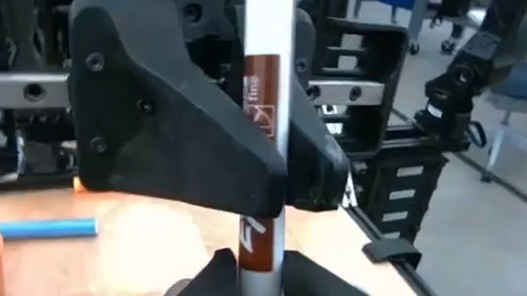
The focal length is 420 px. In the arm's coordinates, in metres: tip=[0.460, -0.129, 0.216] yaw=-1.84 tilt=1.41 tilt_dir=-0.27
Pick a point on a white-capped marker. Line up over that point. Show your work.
White-capped marker: pixel (264, 85)
Going straight down, the gripper lands at: (255, 265)
Error right in the picture ≈ -0.001 m
Error up in the picture ≈ 0.003 m
Picture right, in the arm's axes = (cos(yaw), sin(yaw)) = (cos(-1.84), sin(-1.84)) = (-0.266, -0.964)
Picture up, in the arm's axes = (-sin(yaw), cos(yaw)) = (0.964, -0.266)
Move = error right × picture right + error up × picture up = -0.001 × (-0.266, -0.964) + 0.003 × (0.964, -0.266) = (0.003, 0.000) m
Target = tip + move = (0.460, -0.129) + (0.003, 0.000) = (0.463, -0.129) m
Length of the move = √(0.003² + 0.000²) = 0.003 m
Lined up before moving (within 0.02 m)? 0.003 < 0.02, so yes
